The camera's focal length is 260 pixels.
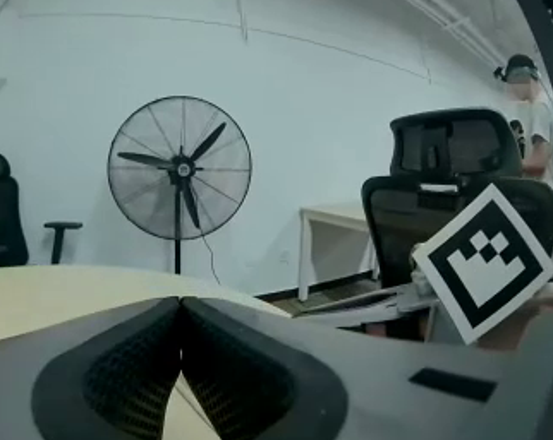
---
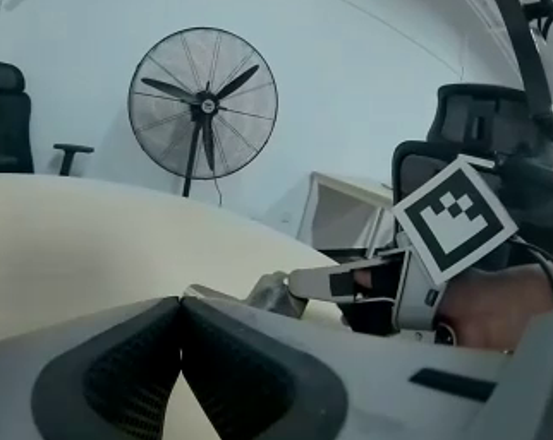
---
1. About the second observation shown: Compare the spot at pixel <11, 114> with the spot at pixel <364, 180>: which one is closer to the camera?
spot at pixel <11, 114>
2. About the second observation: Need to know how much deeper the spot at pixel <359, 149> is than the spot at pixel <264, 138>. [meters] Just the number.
0.92
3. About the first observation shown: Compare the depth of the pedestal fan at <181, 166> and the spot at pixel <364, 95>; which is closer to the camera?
pedestal fan at <181, 166>
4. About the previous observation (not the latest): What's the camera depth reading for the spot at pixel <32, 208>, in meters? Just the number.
1.11
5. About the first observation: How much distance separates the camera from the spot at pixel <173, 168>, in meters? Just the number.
1.27
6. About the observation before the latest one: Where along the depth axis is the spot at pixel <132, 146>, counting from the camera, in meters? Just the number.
1.14
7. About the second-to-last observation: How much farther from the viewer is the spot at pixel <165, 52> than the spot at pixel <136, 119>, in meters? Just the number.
0.30
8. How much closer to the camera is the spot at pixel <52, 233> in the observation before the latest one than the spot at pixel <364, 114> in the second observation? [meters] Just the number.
1.02
